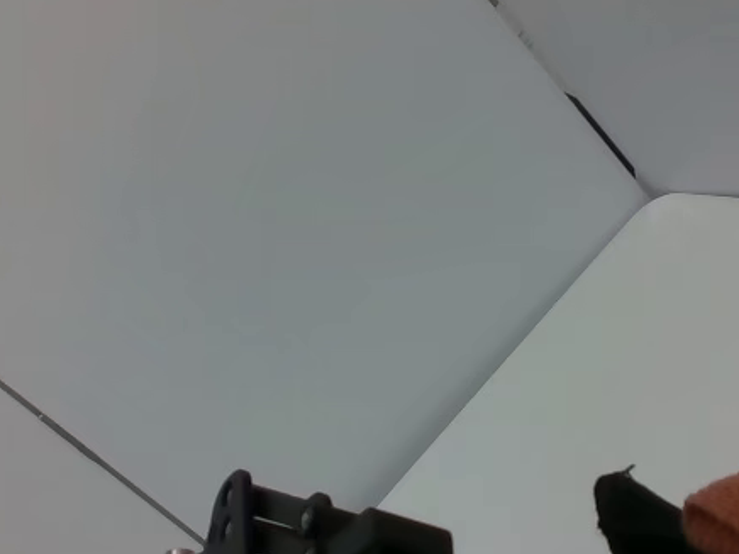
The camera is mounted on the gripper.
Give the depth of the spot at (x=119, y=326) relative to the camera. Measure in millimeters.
632
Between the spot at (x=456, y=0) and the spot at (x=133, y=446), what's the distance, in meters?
0.353
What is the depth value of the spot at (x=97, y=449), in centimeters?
64.2
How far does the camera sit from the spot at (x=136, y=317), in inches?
25.0
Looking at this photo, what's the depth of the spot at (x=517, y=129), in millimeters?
705
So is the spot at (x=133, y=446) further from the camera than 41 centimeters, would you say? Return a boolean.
True
